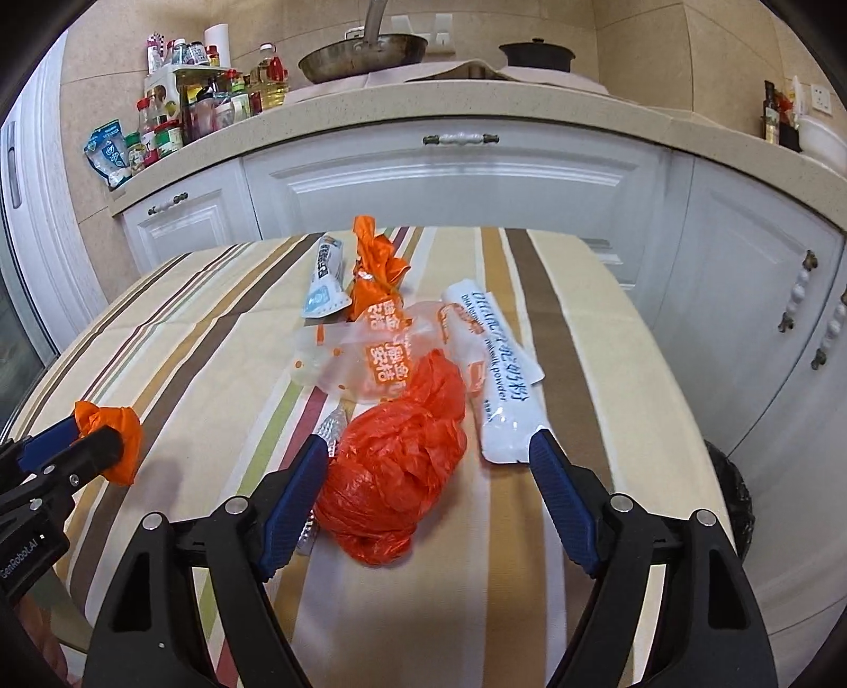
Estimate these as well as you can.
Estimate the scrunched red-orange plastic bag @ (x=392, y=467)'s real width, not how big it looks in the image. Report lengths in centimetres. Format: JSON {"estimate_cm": 4.2}
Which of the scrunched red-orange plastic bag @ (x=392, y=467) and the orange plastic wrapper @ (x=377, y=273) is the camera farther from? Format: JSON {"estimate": "orange plastic wrapper"}
